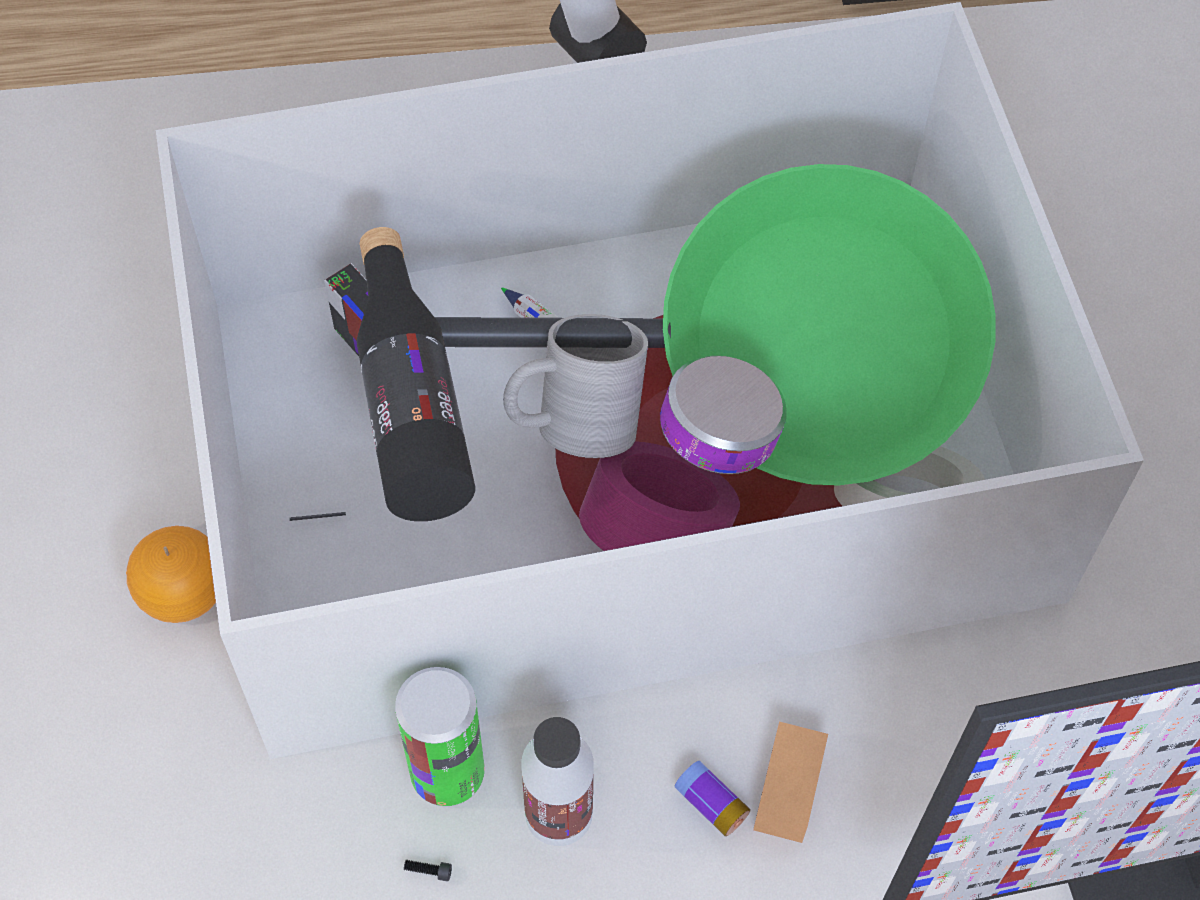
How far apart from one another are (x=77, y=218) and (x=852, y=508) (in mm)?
741

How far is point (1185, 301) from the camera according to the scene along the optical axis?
1576 mm

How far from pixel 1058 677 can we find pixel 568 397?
41.6cm

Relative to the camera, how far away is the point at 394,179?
147.0 cm

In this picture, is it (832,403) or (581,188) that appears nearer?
(832,403)

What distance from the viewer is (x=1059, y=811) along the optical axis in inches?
41.18

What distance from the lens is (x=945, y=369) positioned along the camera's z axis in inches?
56.08

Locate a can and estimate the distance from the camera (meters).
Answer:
(441, 735), 1.246 meters

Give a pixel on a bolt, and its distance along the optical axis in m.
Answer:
(430, 869), 1.330 m

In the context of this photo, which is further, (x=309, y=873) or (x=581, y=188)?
(x=581, y=188)

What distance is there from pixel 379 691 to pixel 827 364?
40.8cm

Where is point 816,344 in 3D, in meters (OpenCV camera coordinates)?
(0.161, -0.078, 1.431)

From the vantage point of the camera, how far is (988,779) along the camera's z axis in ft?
3.171

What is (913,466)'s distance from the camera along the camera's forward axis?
1.456 metres

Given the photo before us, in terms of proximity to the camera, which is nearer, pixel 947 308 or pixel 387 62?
pixel 947 308

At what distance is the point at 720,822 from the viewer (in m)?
1.336

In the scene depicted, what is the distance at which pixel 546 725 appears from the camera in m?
1.236

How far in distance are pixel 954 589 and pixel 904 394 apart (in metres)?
0.151

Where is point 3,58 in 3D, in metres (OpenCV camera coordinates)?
(-0.776, -0.509, 2.506)
